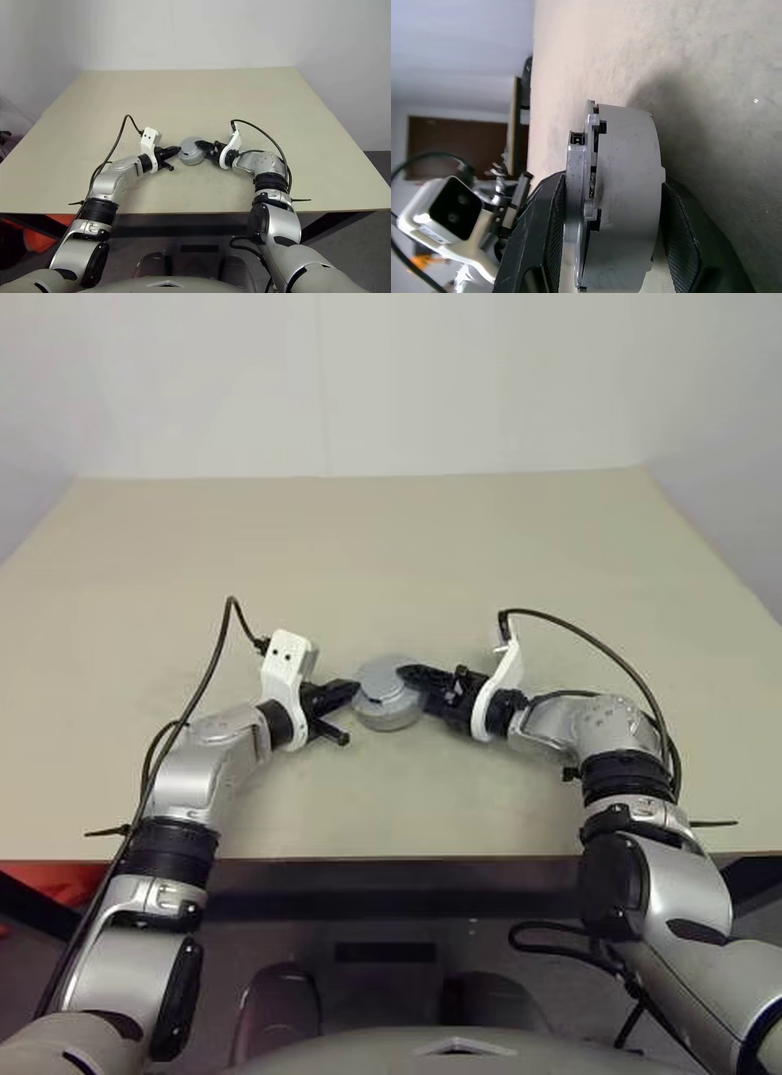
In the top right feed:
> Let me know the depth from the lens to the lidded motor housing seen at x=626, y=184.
about 7.8 cm
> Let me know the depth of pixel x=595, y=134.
about 8.9 cm
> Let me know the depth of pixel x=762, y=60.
about 7.2 cm
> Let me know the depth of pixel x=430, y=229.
about 17.3 cm
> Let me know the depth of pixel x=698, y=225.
about 6.6 cm
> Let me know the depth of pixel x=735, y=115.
about 7.9 cm
